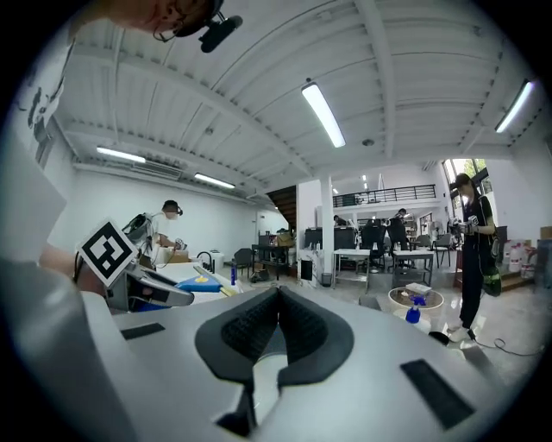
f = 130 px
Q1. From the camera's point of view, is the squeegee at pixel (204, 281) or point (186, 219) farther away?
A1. point (186, 219)

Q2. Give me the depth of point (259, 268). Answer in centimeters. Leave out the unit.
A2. 446.4

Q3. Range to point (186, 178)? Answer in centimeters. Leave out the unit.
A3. 403.2

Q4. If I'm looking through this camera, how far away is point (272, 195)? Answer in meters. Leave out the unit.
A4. 5.235

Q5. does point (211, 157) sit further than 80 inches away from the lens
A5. Yes.

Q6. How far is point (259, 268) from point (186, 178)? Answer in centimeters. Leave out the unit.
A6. 419.2

